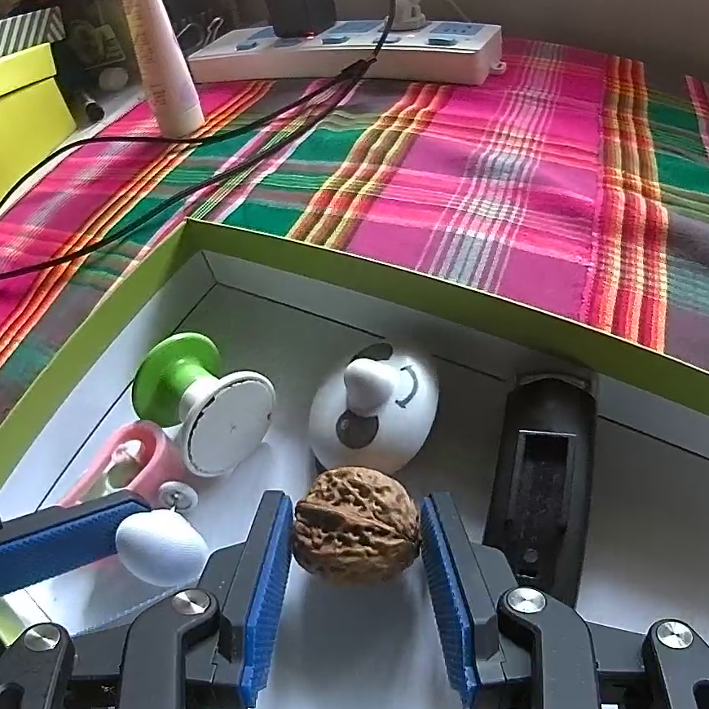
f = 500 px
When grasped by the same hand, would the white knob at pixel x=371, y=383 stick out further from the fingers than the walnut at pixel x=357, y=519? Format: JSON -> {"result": "no"}
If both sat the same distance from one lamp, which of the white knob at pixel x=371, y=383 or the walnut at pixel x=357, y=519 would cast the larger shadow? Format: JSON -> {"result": "the walnut"}
